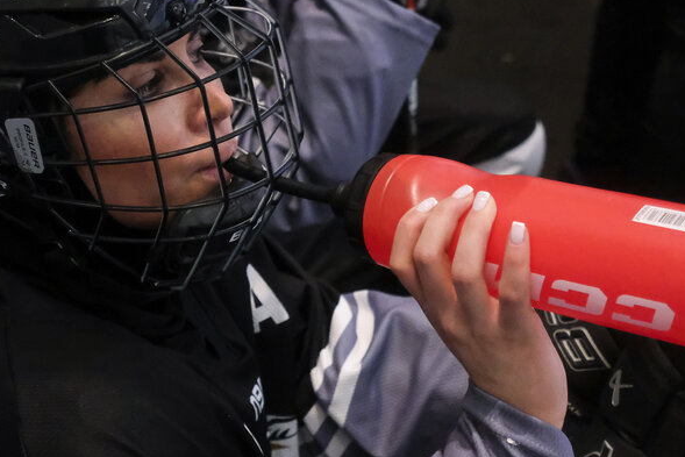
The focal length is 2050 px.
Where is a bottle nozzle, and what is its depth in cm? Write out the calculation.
Position in the image: (285, 184)
Edge pixels: (227, 162), (340, 200)
Apparent span = sqrt((340 - 227)**2 + (200 - 162)**2) = 119 px
Physical span ~ 6.8 cm
Depth = focal length * physical span / apparent span = 2050 * 6.8 / 119 = 117.1 cm
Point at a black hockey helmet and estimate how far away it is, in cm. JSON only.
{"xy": [63, 34], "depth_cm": 112.8}
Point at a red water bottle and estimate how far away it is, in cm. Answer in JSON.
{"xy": [600, 249], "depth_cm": 105.0}
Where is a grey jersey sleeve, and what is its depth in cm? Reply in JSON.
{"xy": [330, 51], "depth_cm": 147.6}
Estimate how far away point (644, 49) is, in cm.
191.3
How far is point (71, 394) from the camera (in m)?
1.107
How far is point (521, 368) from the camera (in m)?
1.085
